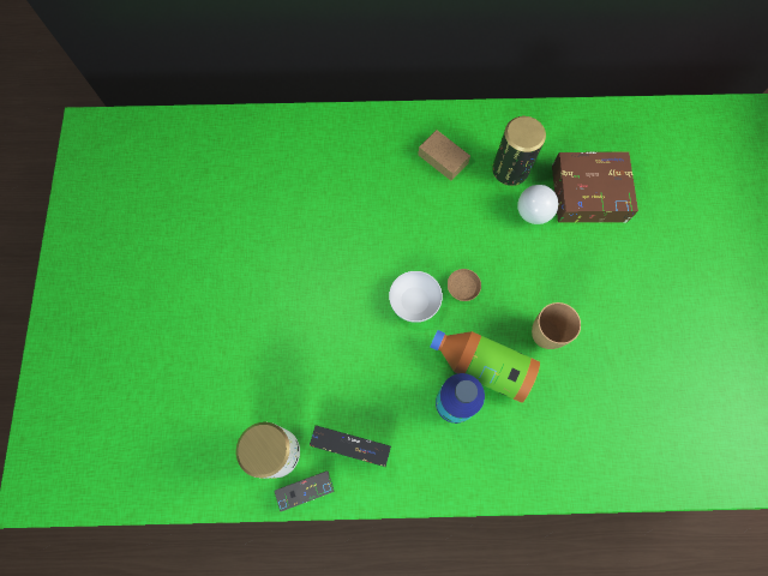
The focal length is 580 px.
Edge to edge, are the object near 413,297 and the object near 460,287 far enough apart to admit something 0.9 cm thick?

Yes.

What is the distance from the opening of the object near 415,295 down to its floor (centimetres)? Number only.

2.5

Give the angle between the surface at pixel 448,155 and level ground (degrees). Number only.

0

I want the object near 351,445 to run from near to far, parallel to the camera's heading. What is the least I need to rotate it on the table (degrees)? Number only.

75

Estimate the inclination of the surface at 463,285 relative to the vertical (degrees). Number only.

90

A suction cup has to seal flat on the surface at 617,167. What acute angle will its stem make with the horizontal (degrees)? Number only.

90

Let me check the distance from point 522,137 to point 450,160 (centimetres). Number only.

14.1

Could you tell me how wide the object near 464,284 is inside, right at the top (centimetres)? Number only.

5.4

